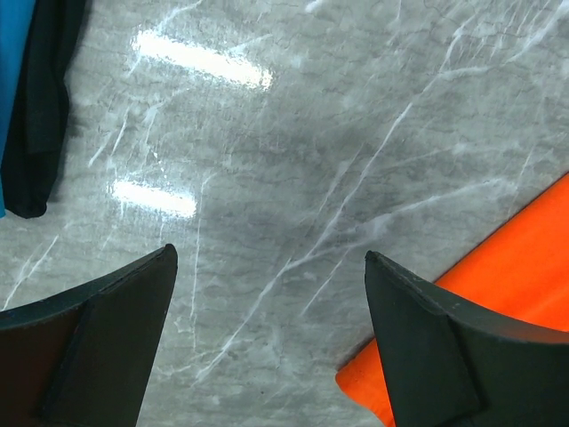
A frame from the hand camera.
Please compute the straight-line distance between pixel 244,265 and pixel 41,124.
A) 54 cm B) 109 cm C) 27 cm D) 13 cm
D) 13 cm

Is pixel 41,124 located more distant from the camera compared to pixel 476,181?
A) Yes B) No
B) No

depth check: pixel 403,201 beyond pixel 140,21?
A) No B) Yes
B) Yes

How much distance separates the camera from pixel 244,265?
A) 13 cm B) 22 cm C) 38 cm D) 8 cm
B) 22 cm

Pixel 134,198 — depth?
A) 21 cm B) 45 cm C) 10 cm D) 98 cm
A) 21 cm

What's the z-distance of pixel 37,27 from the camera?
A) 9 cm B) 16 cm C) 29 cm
B) 16 cm

